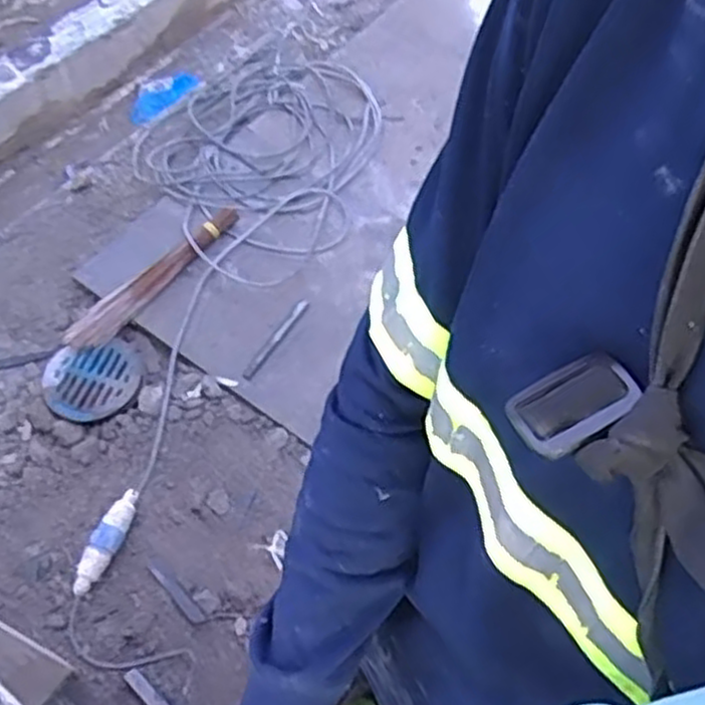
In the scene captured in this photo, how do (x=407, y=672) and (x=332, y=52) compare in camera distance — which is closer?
(x=407, y=672)

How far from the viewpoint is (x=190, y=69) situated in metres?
2.280

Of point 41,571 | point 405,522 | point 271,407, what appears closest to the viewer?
point 405,522

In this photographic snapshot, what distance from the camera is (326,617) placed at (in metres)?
0.428

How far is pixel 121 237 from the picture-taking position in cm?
167.5

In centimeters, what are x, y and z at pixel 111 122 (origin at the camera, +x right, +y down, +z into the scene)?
(-69.6, -66.7, 218.1)

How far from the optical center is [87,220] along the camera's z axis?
1734mm

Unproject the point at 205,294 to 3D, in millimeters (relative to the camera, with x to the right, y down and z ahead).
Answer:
(-316, -124, 1619)

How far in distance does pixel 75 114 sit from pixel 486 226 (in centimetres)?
205.9

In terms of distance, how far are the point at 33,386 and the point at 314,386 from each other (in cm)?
57.8

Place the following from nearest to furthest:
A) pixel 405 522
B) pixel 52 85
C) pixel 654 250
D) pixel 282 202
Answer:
1. pixel 654 250
2. pixel 405 522
3. pixel 282 202
4. pixel 52 85

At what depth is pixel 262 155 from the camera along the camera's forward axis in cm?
179.7

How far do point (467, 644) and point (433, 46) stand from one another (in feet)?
6.285

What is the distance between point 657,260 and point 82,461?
1.408 m

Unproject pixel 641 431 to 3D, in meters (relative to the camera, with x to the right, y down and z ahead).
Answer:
(0.083, 0.023, 0.216)

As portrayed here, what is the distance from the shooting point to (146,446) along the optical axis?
1.477 m

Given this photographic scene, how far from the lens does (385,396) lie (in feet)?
1.417

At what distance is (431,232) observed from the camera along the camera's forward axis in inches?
14.29

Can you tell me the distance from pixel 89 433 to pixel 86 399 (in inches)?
2.71

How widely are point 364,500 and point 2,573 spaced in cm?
113.8

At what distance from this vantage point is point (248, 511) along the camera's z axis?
4.655ft

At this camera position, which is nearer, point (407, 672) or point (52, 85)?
point (407, 672)

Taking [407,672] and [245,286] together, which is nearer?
[407,672]
